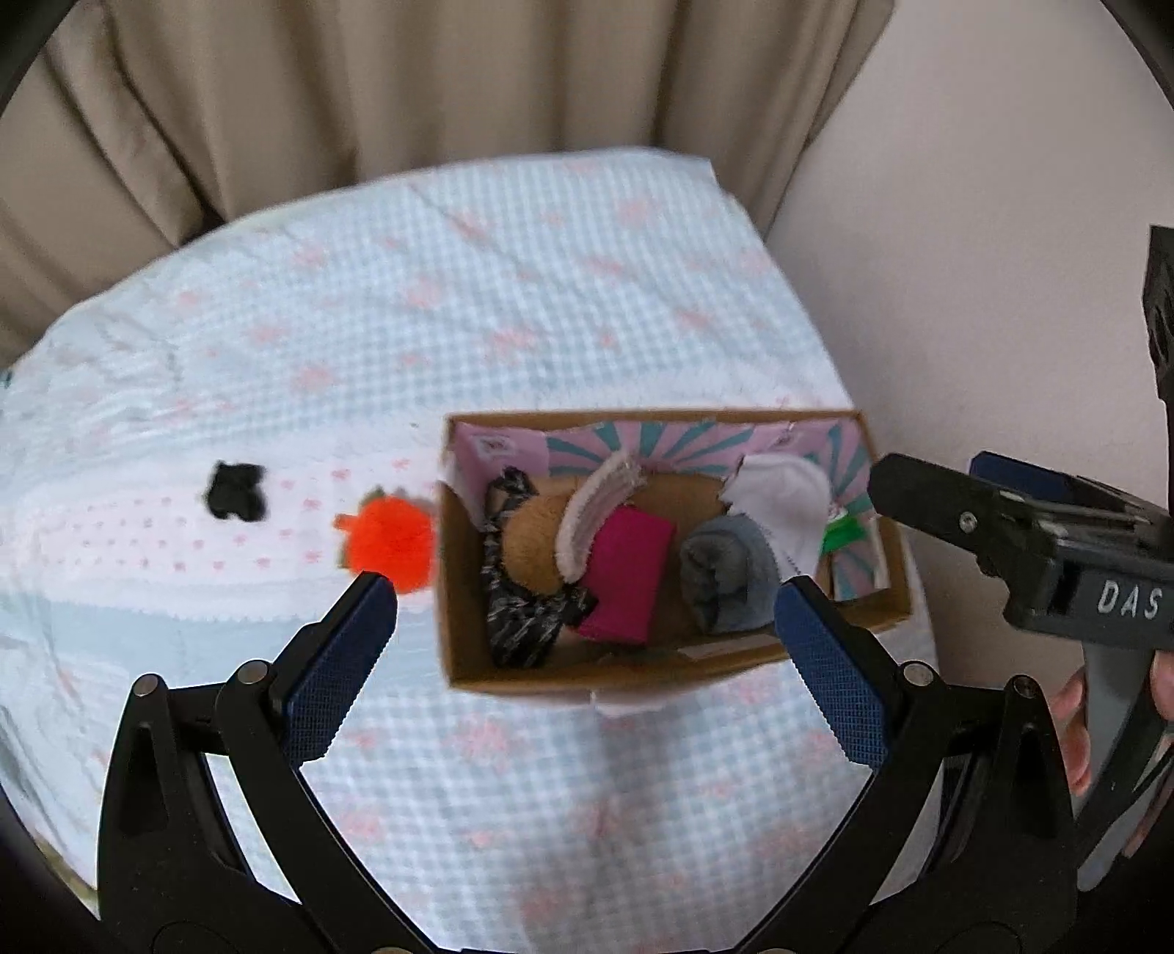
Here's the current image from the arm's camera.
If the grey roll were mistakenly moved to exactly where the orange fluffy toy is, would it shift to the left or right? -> left
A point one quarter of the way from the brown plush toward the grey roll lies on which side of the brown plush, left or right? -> right
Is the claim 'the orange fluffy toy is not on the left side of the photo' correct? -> no
